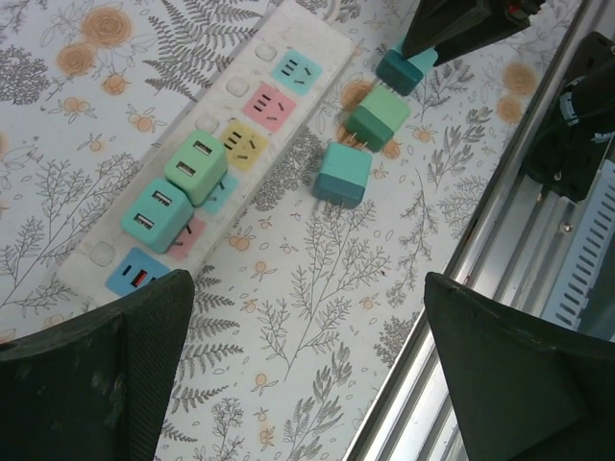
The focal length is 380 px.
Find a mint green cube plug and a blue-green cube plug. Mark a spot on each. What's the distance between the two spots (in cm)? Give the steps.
Mint green cube plug: at (378, 115), depth ≈ 32.9 cm
Blue-green cube plug: at (342, 175), depth ≈ 31.2 cm
Gap across the image ≈ 6.4 cm
Depth gap = 32.9 − 31.2 = 1.7 cm
Straight-line distance = √(gap across the image² + depth gap²) = √(6.4² + 1.7²) = 6.6 cm
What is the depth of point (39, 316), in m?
0.279
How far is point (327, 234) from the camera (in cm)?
32.8
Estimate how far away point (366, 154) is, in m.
0.321
